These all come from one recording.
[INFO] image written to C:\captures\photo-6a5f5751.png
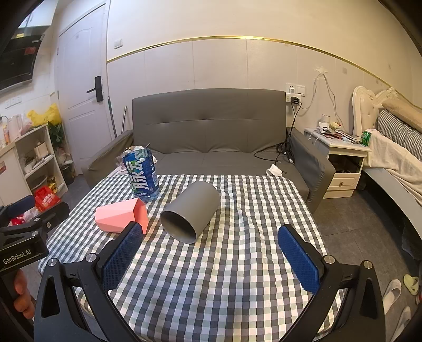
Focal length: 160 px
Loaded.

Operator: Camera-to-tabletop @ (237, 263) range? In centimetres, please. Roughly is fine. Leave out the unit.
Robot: 22
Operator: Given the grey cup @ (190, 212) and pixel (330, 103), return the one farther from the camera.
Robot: pixel (330, 103)
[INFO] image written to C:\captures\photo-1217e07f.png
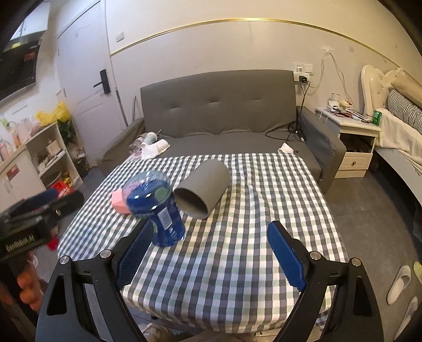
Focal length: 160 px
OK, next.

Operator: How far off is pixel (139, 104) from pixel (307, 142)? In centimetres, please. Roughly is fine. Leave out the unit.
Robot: 134
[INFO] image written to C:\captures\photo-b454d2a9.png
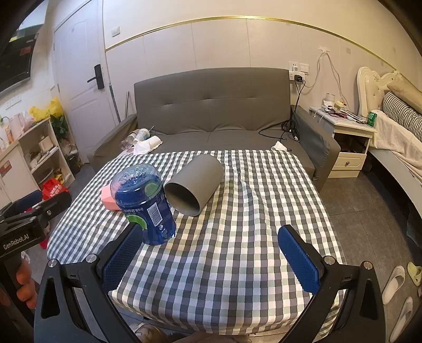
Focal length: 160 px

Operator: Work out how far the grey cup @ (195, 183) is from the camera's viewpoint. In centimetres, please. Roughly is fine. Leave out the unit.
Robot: 24
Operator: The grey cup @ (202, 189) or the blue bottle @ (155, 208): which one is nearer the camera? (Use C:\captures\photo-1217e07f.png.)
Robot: blue bottle
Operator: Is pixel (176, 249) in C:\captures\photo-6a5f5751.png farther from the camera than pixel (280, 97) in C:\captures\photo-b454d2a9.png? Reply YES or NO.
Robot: NO.
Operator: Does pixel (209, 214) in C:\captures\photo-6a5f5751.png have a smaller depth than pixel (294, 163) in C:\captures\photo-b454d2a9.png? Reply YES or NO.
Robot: YES.
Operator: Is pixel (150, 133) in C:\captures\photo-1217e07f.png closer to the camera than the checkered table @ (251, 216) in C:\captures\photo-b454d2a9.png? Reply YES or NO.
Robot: NO.
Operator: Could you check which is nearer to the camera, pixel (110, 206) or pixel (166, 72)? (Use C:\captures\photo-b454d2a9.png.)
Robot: pixel (110, 206)
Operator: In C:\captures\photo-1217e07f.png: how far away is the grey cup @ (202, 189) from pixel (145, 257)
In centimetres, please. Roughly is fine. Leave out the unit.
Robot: 15
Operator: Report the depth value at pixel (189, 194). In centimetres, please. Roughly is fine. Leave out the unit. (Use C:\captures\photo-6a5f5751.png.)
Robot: 27
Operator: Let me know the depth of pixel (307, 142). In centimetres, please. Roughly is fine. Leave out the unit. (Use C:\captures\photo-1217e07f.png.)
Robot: 86
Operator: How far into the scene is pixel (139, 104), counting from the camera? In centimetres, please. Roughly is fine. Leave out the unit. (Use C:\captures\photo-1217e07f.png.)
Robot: 123
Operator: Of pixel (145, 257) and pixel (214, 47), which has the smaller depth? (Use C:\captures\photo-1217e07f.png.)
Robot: pixel (145, 257)
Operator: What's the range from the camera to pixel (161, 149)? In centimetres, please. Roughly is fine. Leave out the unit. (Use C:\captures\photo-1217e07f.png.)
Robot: 100
